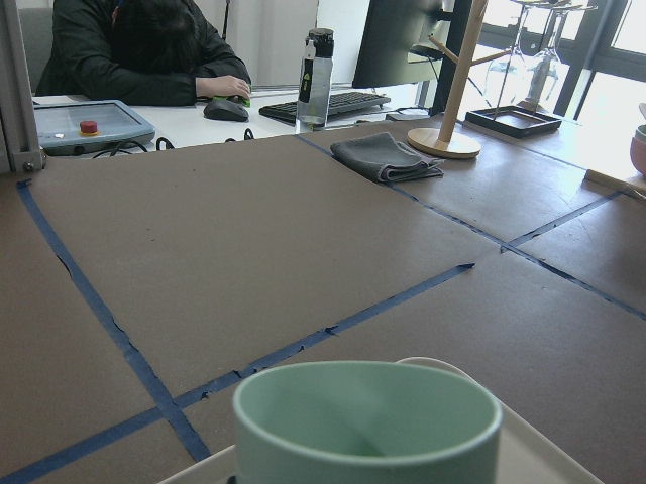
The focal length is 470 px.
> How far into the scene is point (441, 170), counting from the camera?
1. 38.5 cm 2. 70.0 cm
2
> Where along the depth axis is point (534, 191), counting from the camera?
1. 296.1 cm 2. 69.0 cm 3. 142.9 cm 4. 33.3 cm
2
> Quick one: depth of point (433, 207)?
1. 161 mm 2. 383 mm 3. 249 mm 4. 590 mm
4
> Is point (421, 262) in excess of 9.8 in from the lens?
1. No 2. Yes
2
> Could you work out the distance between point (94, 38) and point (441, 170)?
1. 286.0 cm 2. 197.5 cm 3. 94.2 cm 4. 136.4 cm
3
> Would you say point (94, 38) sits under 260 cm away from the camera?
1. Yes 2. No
1
